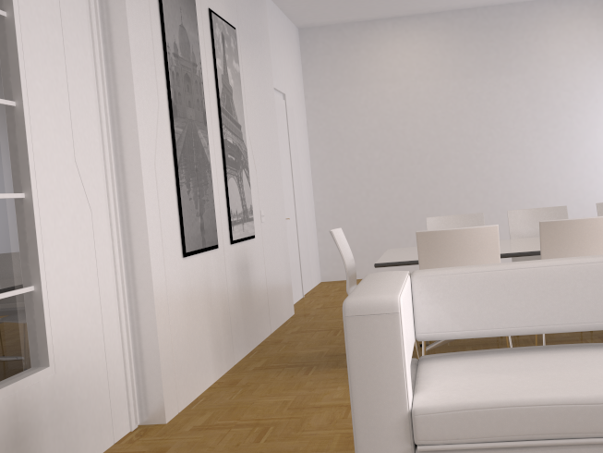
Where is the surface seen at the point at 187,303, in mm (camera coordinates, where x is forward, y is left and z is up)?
(5106, 704, -479)

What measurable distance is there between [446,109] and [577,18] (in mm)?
2049

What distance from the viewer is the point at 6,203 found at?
3.51 m

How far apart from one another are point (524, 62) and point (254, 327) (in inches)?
238

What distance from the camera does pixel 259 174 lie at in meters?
7.37

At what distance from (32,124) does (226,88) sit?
9.35ft

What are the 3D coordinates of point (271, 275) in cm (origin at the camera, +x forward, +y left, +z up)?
(750, 28, -44)

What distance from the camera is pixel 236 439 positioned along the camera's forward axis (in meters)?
4.13

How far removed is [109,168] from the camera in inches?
175

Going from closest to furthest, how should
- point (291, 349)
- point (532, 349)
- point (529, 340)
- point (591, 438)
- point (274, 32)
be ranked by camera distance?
point (591, 438), point (532, 349), point (529, 340), point (291, 349), point (274, 32)

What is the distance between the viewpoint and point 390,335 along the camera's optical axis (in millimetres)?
2497

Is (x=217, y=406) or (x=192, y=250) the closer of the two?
(x=217, y=406)

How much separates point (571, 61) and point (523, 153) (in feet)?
4.39

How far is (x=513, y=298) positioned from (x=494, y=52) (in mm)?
8392

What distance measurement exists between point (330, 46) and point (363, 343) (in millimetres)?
9133

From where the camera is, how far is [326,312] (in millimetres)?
8302

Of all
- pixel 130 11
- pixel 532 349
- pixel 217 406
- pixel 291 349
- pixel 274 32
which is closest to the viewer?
pixel 532 349

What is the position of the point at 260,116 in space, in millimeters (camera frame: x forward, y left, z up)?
(7645, 378, 1029)

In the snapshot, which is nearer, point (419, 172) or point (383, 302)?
point (383, 302)

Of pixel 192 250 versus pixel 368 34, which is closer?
pixel 192 250

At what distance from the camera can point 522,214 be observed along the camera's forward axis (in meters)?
6.62

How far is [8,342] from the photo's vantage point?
11.3 ft

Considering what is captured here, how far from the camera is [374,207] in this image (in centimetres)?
1119
